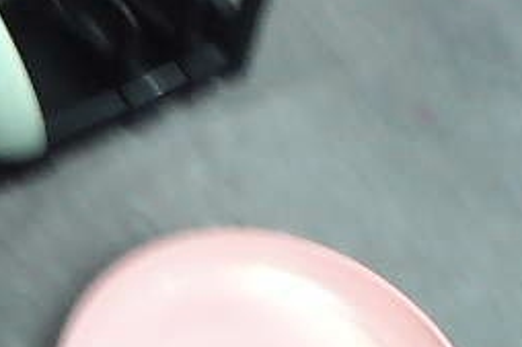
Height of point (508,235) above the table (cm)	0.0
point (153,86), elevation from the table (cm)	2.0
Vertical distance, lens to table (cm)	39.1
